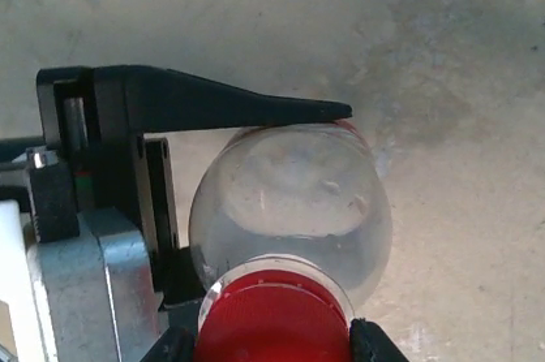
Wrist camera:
**Is the bottle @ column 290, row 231 at a distance of more than 4.8 centimetres from the gripper's fingertips, in a straight line? True or false?**
True.

**Benchmarked against the bottle, is the red cap @ column 273, row 361 farther or closer from the viewer's standpoint?**
Closer.

**Vertically in the image, from the bottle to the red cap @ column 273, row 361: up or down?**
Down.

